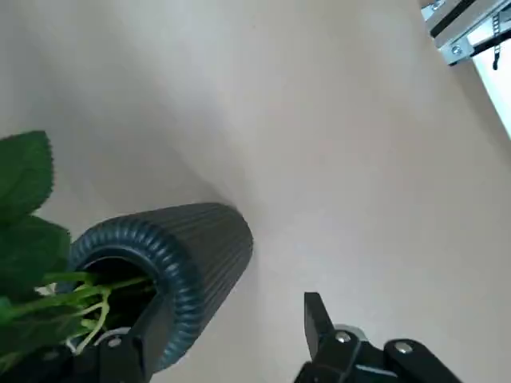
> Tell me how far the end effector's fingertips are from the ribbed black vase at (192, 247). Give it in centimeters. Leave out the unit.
7.2
